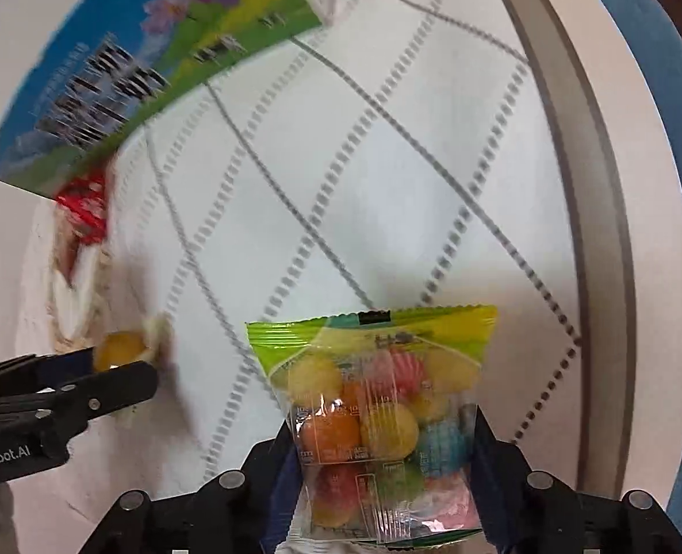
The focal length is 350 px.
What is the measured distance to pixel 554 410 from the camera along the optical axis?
10.3cm

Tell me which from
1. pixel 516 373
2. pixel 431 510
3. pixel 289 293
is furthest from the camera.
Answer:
pixel 289 293

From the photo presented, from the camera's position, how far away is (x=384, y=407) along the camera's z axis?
0.091 m

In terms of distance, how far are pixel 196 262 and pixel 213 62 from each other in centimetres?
13.5

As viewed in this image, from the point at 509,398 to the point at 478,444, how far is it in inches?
1.32

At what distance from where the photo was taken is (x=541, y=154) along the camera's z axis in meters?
0.110

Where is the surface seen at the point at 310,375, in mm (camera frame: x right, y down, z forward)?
(-9, 27, 96)

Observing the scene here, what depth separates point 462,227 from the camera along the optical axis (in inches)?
4.77

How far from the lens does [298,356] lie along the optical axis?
3.85 inches

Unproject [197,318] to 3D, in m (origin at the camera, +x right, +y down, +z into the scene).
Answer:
(-0.075, 0.020, 0.173)

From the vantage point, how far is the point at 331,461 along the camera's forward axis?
3.59 inches

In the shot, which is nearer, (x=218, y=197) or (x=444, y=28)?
(x=444, y=28)

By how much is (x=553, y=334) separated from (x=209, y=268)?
0.156 meters

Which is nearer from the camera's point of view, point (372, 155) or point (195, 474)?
point (372, 155)

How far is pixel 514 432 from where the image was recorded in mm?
109

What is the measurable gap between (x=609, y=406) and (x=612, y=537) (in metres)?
0.062

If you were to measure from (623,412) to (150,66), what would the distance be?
12.35 inches

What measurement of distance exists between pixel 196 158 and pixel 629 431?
0.250 metres

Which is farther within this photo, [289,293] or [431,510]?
[289,293]

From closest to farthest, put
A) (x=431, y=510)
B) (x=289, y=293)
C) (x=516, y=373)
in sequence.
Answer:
(x=431, y=510), (x=516, y=373), (x=289, y=293)

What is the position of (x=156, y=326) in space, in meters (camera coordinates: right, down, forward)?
(-0.109, 0.026, 0.188)

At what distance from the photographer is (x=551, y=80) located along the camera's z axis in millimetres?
108

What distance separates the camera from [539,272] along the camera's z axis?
0.112 metres
